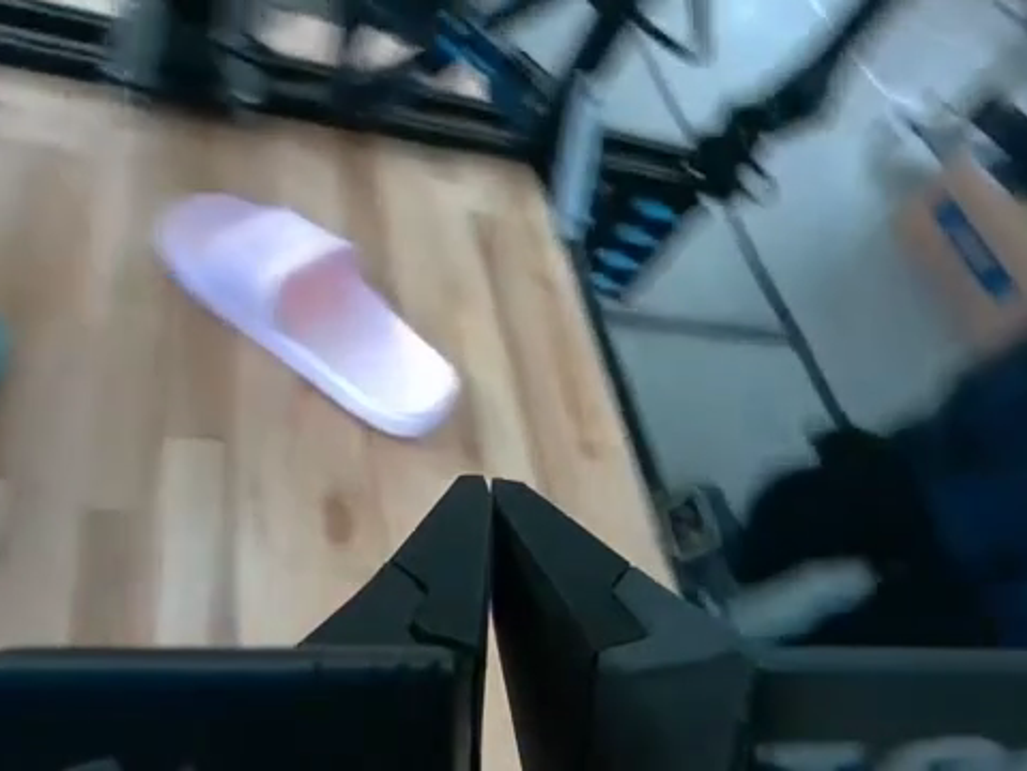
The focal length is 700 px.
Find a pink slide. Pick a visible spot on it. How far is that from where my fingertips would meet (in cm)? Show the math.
Where the fingertips would meet: at (501, 512), depth: about 11.0 cm
Pink slide: at (257, 264), depth: about 49.2 cm
Forward = object depth - fingertip depth = 49.2 - 11.0 = 38.2 cm
Right of the fingertips: about -13.7 cm
Down from the fingertips: about -10.9 cm
Distance = sqrt(forward^2 + right^2 + down^2) = sqrt(38.2^2 + (-13.7)^2 + (-10.9)^2) = 42.0 cm
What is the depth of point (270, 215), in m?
0.530
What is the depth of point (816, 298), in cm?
239.4
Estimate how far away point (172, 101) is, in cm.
61.4
